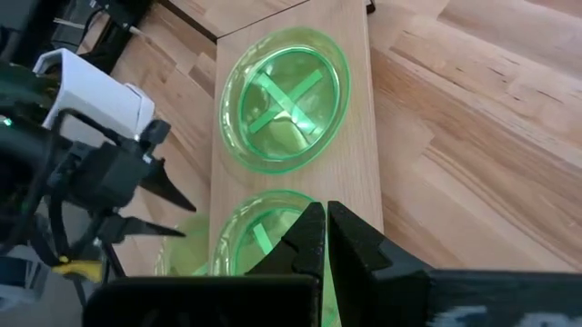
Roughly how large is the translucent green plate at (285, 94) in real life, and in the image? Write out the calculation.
Physical size ≈ 16.0 cm
Opposite edges: (250, 168), (319, 32)
Size in pixels = √((319 − 250)² + (168 − 32)²) = 153 px
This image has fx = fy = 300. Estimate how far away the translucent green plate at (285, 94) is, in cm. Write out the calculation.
Depth = focal length × physical size ÷ size in pixels = 300 × 16.0 ÷ 153 = 31.4 cm
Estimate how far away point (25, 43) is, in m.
0.768
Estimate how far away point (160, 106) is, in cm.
50.4
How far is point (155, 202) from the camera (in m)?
0.468
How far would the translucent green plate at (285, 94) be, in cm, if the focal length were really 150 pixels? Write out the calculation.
Depth = focal length × physical size ÷ size in pixels = 150 × 16.0 ÷ 153 = 15.7 cm
